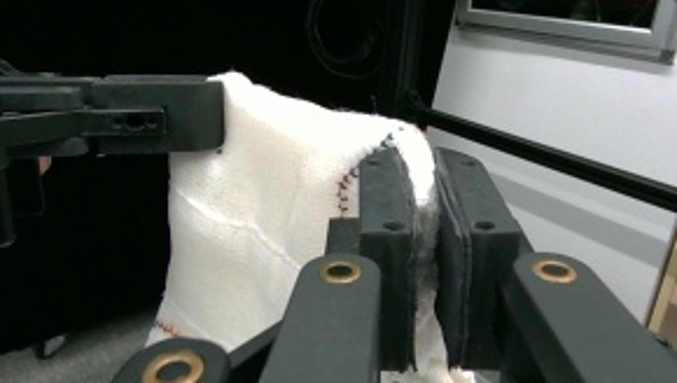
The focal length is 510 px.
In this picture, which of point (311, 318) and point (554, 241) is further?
point (554, 241)

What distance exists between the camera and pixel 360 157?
12.5 cm

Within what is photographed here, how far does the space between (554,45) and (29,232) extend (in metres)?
1.404

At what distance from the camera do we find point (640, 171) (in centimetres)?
120.2

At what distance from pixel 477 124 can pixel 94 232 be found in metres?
1.019

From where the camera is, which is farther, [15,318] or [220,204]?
[15,318]

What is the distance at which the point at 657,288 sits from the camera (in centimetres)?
125.3

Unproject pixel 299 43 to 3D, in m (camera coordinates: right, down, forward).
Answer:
(-0.102, -0.402, 1.361)

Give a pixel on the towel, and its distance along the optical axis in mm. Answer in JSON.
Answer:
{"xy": [264, 218], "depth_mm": 173}

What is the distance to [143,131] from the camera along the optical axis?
0.167m

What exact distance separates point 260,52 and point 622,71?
2.976 ft

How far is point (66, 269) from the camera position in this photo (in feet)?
4.485

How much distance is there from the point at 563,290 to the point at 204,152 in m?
0.146

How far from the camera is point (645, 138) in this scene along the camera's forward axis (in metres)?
1.176

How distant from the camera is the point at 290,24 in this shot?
1.316 m

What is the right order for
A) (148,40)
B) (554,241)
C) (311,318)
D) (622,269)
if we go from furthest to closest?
(554,241) → (622,269) → (148,40) → (311,318)

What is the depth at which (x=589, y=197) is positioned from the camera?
1331 millimetres

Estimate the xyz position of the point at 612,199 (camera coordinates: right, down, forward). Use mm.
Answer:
(719, 22, 1283)
